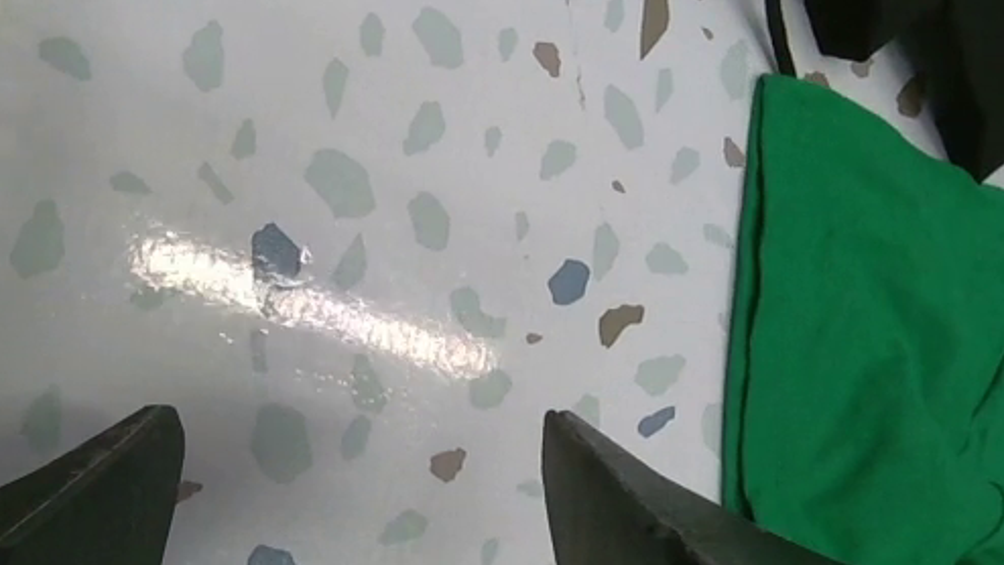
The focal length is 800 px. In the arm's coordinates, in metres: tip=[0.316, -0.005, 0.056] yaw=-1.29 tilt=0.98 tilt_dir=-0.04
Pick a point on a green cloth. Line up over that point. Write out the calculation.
Green cloth: at (885, 381)
Spot straight below the gripper: (281, 408)
Offset right in the picture ≈ 0.202 m
Offset up in the picture ≈ 0.004 m
Picture right, in the arm's axes = (cos(yaw), sin(yaw)) = (cos(-1.29), sin(-1.29)) = (0.277, -0.961)
Picture up, in the arm's axes = (-sin(yaw), cos(yaw)) = (0.961, 0.277)
Move = offset right × picture right + offset up × picture up = 0.202 × (0.277, -0.961) + 0.004 × (0.961, 0.277) = (0.060, -0.193) m
Target = tip + move = (0.316, -0.005) + (0.060, -0.193) = (0.376, -0.198) m
Distance to move = √(0.060² + (-0.193)²) = 0.202 m
Lined up already (within 0.02 m)? 0.202 ≥ 0.02, so no
